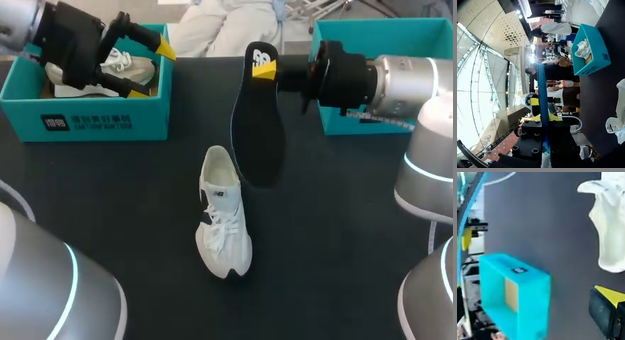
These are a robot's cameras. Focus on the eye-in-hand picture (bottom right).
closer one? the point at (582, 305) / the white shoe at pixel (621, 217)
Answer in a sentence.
That's the white shoe at pixel (621, 217).
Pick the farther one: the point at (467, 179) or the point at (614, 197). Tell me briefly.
Looks like the point at (467, 179).
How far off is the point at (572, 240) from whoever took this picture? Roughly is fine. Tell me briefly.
22 inches.
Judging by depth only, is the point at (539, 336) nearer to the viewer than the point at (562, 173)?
No
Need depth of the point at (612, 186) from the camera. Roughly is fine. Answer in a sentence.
That's 11 inches.
